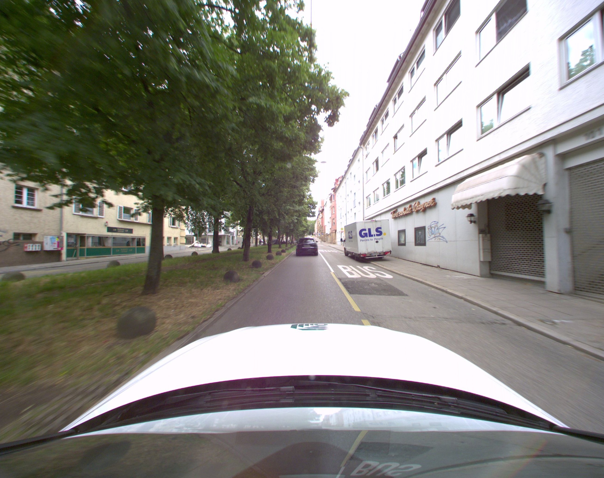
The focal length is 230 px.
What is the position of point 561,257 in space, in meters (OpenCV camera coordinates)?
(6.68, 0.50, 5.92)

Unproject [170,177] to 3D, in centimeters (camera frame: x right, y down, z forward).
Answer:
(-257, -111, 427)

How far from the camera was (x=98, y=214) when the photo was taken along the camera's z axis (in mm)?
19843

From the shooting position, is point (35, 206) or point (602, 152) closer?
point (602, 152)

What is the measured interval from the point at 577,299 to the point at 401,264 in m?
7.62

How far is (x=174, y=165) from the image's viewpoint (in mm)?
3905

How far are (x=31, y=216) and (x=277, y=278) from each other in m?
18.5

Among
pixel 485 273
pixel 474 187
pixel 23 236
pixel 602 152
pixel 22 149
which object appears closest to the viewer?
pixel 22 149

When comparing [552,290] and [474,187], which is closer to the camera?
[552,290]

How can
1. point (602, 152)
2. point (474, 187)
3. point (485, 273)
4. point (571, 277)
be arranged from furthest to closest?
point (485, 273)
point (474, 187)
point (571, 277)
point (602, 152)

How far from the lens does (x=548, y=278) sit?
6.07 meters

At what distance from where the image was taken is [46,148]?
8.23 ft

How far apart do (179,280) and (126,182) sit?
12.2ft

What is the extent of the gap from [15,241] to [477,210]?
84.1ft

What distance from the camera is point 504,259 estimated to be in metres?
8.51

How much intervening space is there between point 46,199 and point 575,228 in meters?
27.4

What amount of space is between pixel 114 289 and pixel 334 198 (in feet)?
183

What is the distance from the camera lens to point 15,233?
14.3 meters

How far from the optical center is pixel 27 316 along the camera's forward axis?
374cm

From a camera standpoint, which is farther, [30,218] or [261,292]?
[30,218]

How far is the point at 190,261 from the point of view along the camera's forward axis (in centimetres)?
1237

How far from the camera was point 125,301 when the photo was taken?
4683 millimetres

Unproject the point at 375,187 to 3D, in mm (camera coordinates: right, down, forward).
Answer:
(6611, -4722, 21574)
